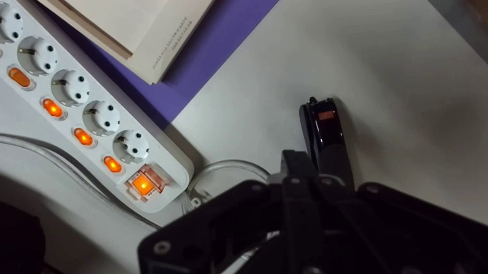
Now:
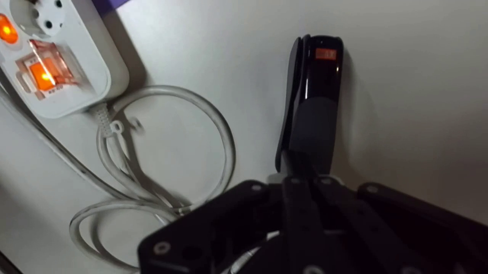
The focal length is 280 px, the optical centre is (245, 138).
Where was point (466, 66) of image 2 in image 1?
[429, 80]
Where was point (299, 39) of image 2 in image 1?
[302, 105]
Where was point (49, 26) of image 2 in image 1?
[135, 151]
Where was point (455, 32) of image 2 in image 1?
[412, 62]
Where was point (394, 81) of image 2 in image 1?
[380, 107]
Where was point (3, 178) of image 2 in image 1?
[121, 260]
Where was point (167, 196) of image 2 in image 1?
hidden
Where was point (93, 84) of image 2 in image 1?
[177, 181]
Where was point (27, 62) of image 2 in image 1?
[130, 180]
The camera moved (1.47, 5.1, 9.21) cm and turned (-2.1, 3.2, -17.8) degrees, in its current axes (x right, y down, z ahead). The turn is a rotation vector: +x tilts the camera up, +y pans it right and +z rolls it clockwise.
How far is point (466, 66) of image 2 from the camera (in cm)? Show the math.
Match in image 1: (429, 80)
Lens distortion: small
Corrected for the turn = (429, 80) rotated by (2.1, -3.2, 17.8) degrees = (418, 127)
Shift in y = 127 - 66 = 61 px
Pixels from centre = 127 - 138 = -11 px
Depth = (focal length * move down - pixels from centre * move ahead) / shift = (280 * 5.1 - (-11) * 9.21) / 61 = (1428 - (-101.31)) / 61 = 1529.31 / 61 = 25.1 cm
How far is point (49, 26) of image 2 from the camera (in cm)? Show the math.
Match in image 1: (135, 151)
Lens distortion: small
Corrected for the turn = (135, 151) rotated by (2.1, -3.2, 17.8) degrees = (120, 104)
Shift in y = 104 - 26 = 78 px
Pixels from centre = 104 - 138 = -34 px
Depth = (focal length * move down - pixels from centre * move ahead) / shift = (280 * 5.1 - (-34) * 9.21) / 78 = (1428 - (-313.14)) / 78 = 1741.14 / 78 = 22.3 cm
